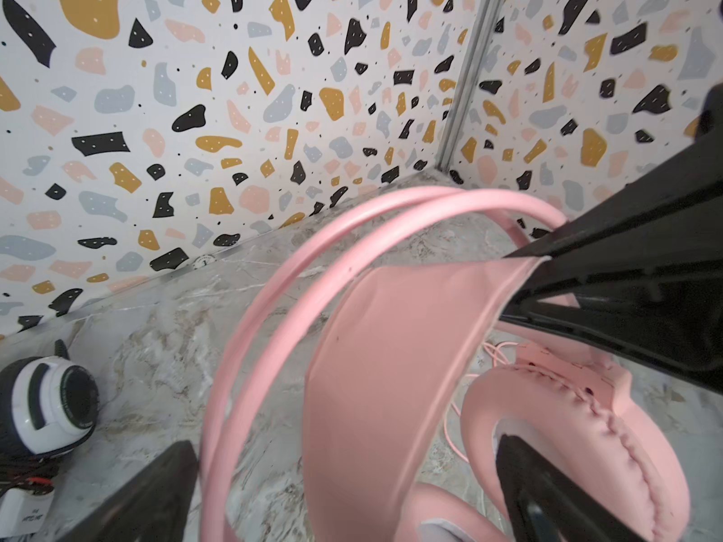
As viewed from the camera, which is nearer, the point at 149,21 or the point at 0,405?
the point at 0,405

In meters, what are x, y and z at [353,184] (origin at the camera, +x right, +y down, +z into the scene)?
(-0.020, -0.176, 0.682)

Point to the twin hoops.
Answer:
(295, 262)

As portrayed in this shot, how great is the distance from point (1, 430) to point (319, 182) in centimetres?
52.9

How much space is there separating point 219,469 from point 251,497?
0.316 metres

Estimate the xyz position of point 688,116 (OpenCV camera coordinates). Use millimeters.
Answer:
(475, -210, 478)

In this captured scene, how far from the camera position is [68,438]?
11.41 inches

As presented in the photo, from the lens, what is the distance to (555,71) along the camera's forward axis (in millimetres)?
580

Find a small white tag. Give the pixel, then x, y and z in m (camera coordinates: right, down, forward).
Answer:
(25,514), at (-0.306, 0.206, 0.252)

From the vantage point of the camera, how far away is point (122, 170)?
39.5 centimetres

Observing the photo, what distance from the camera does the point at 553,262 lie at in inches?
4.02

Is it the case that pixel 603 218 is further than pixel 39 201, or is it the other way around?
pixel 39 201

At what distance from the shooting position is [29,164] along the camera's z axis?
334 millimetres

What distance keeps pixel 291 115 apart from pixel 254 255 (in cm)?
22.8

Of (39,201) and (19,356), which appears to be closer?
(39,201)

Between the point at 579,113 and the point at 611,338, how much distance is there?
62.3 cm

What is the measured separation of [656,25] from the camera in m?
0.474

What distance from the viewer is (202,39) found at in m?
0.374

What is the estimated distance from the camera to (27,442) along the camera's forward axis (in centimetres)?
26.4
